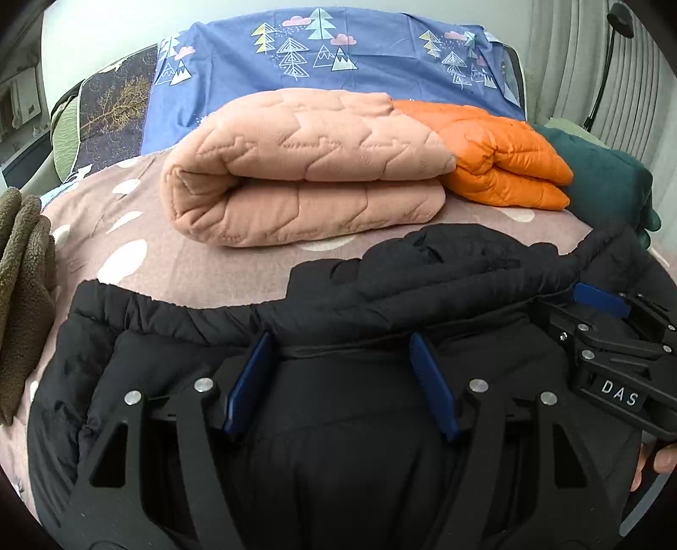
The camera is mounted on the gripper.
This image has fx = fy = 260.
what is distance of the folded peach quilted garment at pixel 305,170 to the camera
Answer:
0.157 m
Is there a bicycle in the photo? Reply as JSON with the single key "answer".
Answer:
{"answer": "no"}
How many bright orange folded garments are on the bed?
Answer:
Just one
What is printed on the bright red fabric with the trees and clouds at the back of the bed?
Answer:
The fabric with the trees and clouds is blue, not red, and it also has mountains printed on it.
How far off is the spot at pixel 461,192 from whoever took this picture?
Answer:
0.220 m
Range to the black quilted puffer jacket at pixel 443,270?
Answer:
0.131 m
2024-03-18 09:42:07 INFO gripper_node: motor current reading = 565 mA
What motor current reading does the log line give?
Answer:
The log line gives a motor current reading of 565 mA.
